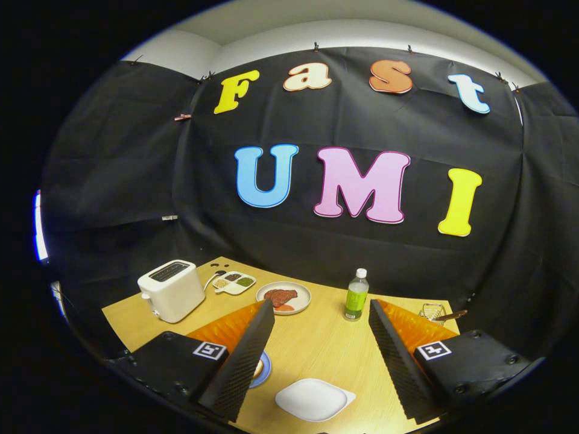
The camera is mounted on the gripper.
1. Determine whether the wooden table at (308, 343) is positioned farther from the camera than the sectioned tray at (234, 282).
no
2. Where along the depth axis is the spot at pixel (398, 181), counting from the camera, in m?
0.629 meters
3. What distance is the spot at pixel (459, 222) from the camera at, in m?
0.553 meters
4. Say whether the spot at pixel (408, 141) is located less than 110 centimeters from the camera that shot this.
yes
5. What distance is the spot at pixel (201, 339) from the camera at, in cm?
8.2 centimeters
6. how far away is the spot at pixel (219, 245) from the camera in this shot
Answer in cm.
110.9 centimeters
